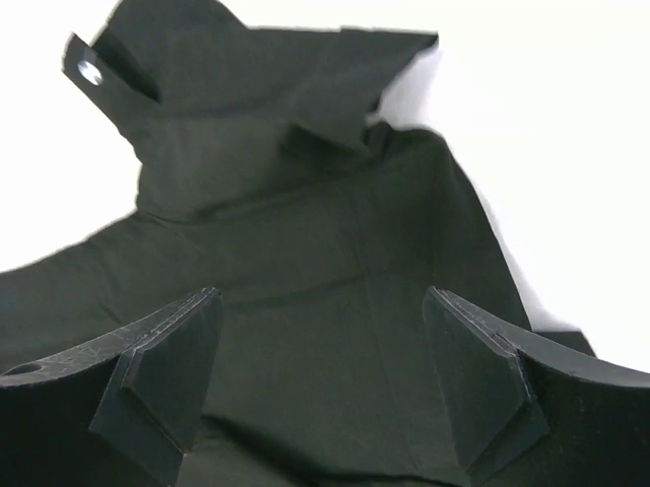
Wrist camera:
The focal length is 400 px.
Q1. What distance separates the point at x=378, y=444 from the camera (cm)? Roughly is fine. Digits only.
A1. 29

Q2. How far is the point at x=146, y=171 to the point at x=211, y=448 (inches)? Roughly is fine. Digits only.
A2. 9

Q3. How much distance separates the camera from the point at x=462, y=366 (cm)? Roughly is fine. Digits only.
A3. 11

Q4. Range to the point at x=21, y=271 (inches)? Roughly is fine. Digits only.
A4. 13

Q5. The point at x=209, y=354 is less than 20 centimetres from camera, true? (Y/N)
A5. Y.

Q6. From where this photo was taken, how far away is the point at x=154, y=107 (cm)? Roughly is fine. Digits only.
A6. 27

